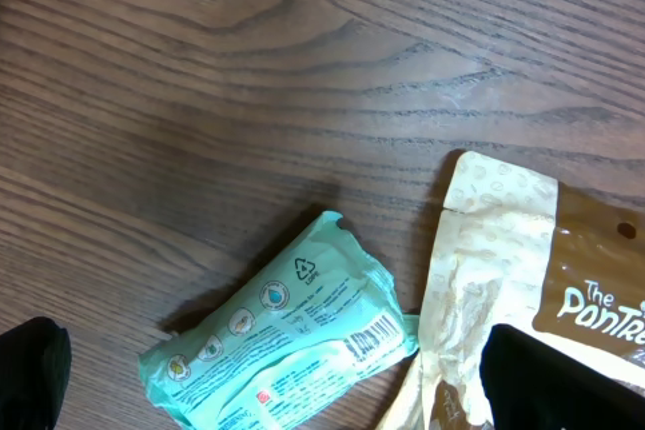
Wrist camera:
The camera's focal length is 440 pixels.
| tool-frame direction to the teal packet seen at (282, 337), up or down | down |
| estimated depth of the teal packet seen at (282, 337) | 196 mm |
